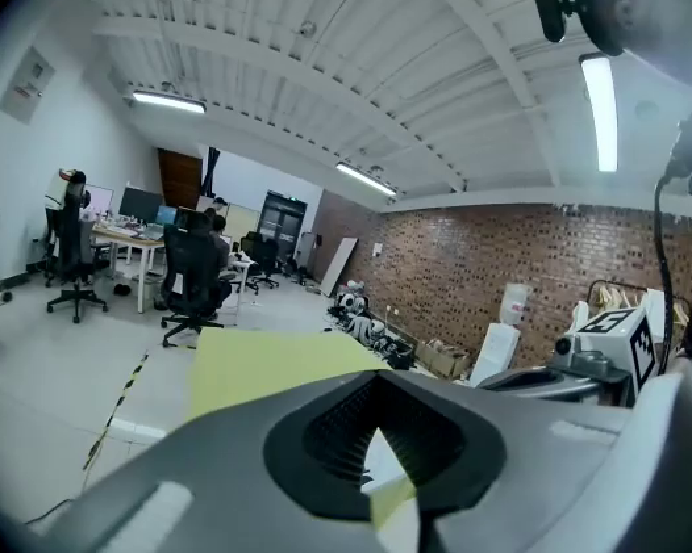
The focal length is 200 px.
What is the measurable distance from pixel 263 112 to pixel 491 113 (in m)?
3.058

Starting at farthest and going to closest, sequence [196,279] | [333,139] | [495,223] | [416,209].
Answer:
[416,209] > [333,139] > [495,223] > [196,279]

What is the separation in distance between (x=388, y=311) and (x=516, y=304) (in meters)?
2.394

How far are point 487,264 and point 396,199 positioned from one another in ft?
8.814

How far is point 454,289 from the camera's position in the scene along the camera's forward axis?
2.718 m

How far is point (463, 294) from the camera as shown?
8.420ft

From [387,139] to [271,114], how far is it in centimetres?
182.2

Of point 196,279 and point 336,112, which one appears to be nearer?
point 196,279

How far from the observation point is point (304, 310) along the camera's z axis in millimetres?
3598

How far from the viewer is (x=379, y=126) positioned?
206.4 centimetres

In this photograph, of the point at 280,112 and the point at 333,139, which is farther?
the point at 333,139

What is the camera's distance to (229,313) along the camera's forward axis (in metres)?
2.471

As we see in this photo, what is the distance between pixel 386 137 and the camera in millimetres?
2481

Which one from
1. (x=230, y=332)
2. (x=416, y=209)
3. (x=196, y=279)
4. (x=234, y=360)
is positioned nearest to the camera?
(x=234, y=360)

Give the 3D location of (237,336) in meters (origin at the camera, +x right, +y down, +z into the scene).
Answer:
(-0.380, 0.208, 0.645)

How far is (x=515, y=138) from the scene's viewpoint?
1491mm

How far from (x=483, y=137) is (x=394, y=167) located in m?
1.734

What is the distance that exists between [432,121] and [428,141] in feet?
1.061

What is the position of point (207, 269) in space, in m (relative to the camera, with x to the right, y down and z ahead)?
(-1.140, -0.053, 1.492)

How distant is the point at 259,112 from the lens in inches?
96.93

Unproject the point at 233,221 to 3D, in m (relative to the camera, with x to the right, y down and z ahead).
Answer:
(-3.159, -1.524, 5.176)

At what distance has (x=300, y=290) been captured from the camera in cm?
507.3
